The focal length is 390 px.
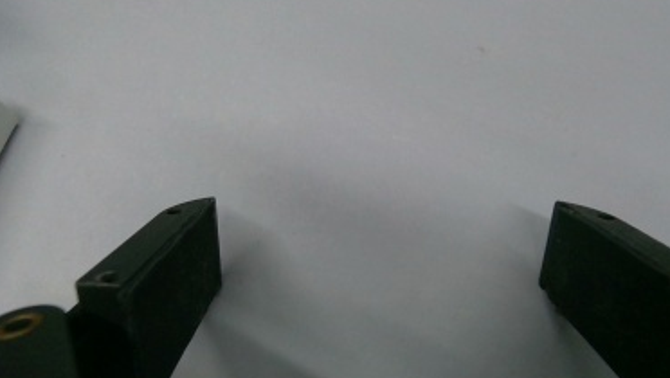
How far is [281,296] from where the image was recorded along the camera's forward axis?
0.097 m

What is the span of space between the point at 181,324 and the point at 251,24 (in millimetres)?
115

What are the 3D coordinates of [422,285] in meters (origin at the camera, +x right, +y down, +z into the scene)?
(0.022, 0.024, 0.098)

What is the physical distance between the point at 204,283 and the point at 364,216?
0.046 metres

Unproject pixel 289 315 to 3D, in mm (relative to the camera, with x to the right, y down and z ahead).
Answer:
(-11, 31, 94)

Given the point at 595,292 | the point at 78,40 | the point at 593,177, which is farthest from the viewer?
the point at 78,40

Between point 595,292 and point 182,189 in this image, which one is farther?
point 182,189

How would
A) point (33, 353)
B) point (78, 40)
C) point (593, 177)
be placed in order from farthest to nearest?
point (78, 40)
point (593, 177)
point (33, 353)

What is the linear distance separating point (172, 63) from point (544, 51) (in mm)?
131

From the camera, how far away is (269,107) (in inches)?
4.97

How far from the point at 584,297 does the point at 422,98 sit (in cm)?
7.6

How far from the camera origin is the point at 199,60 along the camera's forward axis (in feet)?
0.450

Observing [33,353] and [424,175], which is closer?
[33,353]

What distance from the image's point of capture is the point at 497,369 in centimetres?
8.8

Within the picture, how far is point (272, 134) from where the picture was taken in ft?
0.397

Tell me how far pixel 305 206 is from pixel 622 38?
0.132 m

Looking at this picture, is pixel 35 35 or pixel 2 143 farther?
pixel 35 35

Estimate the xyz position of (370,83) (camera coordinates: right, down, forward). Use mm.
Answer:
(12, -35, 131)

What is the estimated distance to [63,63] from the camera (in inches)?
5.40

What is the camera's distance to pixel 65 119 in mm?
125

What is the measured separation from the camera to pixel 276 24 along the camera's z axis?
0.478ft

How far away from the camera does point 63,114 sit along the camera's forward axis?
0.126 meters

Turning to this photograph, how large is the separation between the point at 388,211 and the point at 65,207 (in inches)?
3.53
